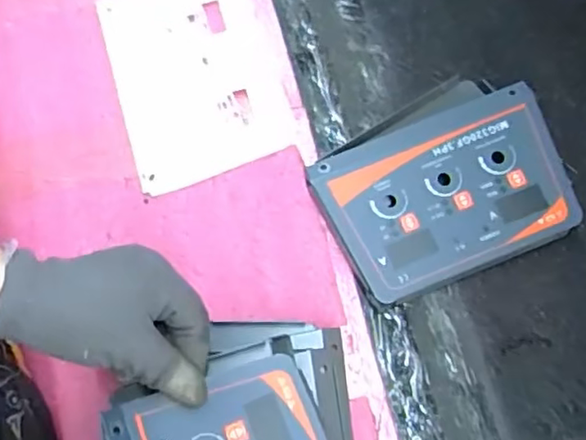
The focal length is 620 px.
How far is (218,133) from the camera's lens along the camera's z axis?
0.533 m

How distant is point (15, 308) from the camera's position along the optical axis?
332 mm

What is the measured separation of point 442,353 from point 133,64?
360mm

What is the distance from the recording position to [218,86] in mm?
543

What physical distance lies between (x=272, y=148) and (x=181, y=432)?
246 millimetres

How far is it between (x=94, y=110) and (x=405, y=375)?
0.342m

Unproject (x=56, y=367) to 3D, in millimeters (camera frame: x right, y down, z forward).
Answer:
(-173, 108, 458)

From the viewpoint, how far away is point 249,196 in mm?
518

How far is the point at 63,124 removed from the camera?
540 mm

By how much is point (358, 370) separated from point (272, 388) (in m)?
0.099

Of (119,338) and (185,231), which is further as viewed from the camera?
(185,231)

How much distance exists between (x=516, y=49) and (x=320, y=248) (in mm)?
266

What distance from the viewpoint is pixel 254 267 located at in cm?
50.2

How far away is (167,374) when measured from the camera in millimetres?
375

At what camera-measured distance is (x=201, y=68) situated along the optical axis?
550mm

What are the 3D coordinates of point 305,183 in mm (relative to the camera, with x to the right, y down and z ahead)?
(11, -30, 517)

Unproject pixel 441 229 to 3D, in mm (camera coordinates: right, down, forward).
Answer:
(118, 7, 492)

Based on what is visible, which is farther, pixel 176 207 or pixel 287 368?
pixel 176 207

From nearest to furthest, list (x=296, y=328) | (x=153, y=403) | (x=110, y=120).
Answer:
(x=153, y=403) → (x=296, y=328) → (x=110, y=120)

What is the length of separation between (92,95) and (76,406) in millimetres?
261

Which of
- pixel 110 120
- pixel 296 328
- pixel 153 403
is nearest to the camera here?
pixel 153 403

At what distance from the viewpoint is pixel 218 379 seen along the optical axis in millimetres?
402
